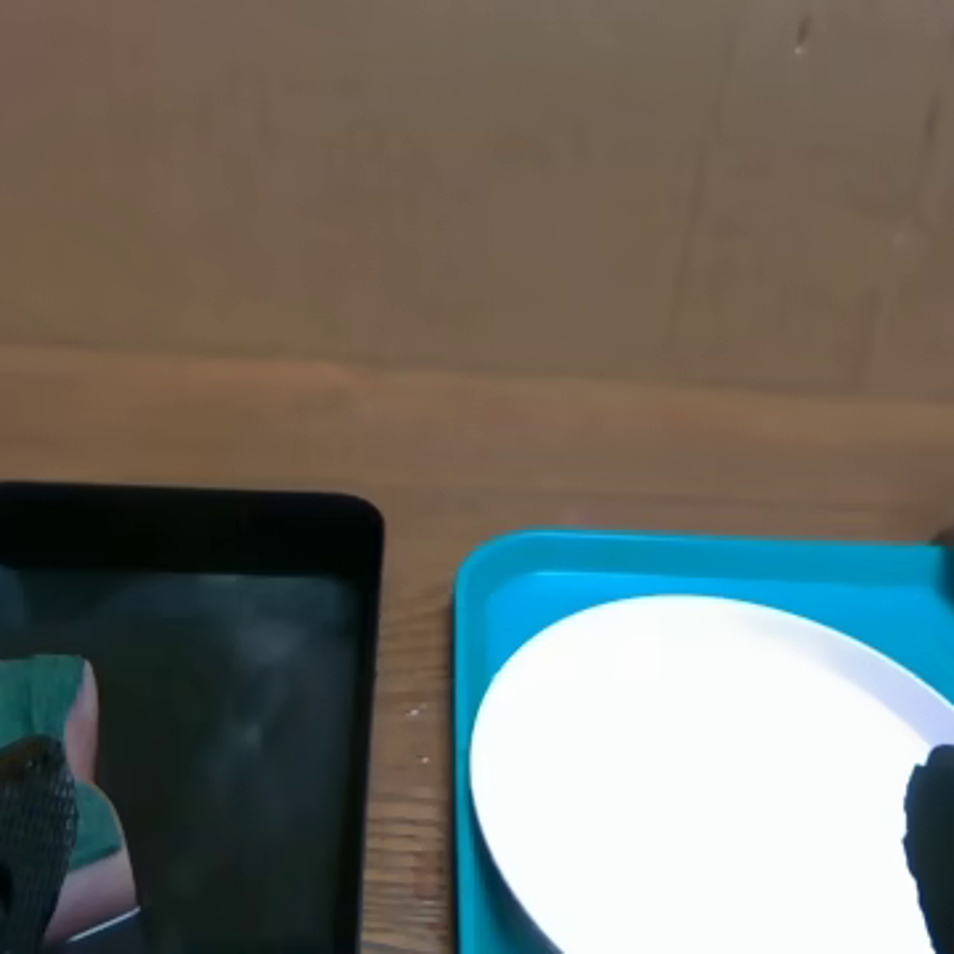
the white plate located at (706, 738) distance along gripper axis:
0.17 metres
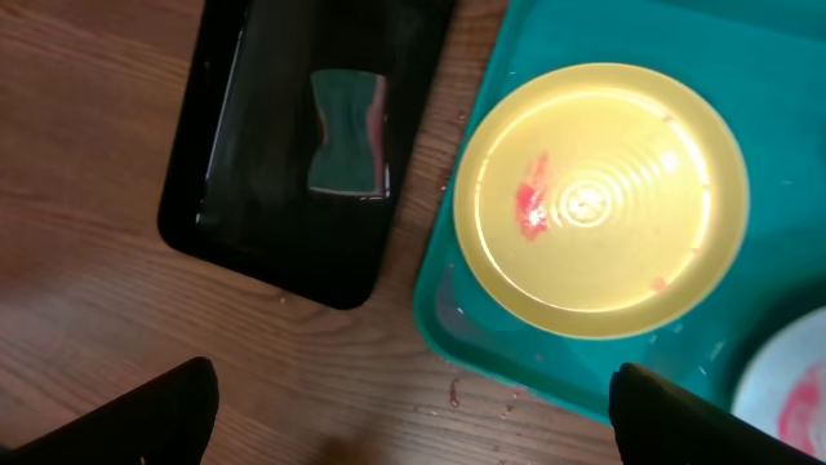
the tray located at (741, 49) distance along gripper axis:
0.23 metres
